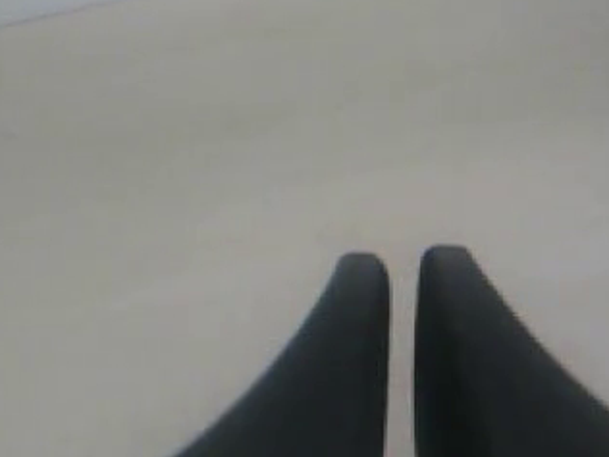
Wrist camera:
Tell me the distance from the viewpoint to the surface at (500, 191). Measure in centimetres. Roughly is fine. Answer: As far as I can tell, the surface at (500, 191) is 43 centimetres from the camera.
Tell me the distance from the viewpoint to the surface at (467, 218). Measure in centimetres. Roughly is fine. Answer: As far as I can tell, the surface at (467, 218) is 42 centimetres from the camera.
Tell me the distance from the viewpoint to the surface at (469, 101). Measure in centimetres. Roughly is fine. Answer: As far as I can tell, the surface at (469, 101) is 49 centimetres from the camera.
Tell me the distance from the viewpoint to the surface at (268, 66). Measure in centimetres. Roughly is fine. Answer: As far as I can tell, the surface at (268, 66) is 57 centimetres from the camera.
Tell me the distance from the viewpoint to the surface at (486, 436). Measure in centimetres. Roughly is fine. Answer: As far as I can tell, the surface at (486, 436) is 8 centimetres from the camera.
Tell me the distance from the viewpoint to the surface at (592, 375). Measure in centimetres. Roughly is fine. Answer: As far as I can tell, the surface at (592, 375) is 35 centimetres from the camera.
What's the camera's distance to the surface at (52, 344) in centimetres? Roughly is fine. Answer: The distance from the camera to the surface at (52, 344) is 43 centimetres.
